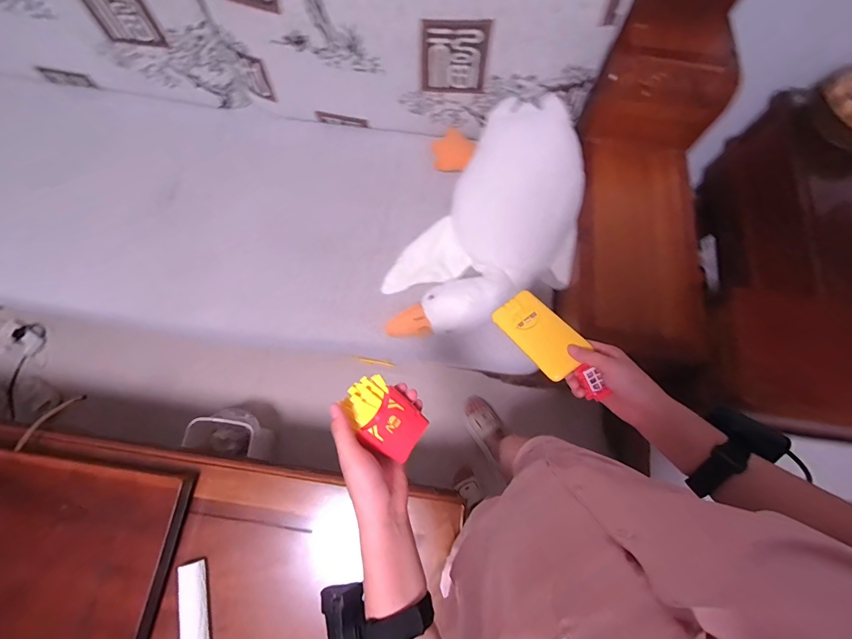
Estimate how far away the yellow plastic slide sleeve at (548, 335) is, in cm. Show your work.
Edges: (508, 300), (576, 368)
Real size ≈ 13.5 cm
Size in pixels = √((576 - 508)² + (368 - 300)²) = 96 px
Focal length ≈ 380 px
Distance = focal length · real size / size in pixels = 380 · 13.5 / 96 = 53.4 cm
